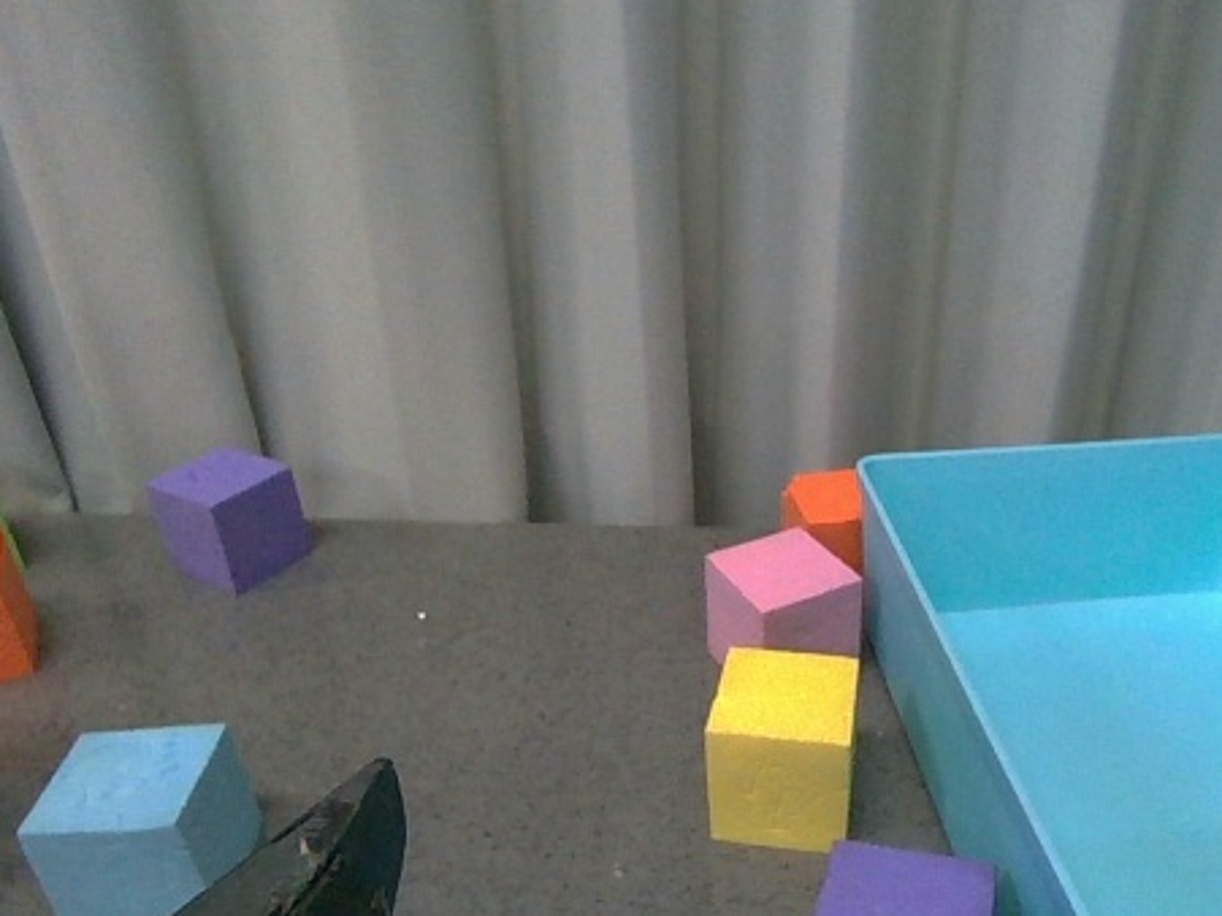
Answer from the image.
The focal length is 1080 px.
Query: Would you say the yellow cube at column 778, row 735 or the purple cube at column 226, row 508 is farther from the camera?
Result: The purple cube.
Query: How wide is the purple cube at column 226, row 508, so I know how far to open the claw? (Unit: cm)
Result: 8.5 centimeters.
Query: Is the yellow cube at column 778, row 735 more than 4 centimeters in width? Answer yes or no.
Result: Yes.
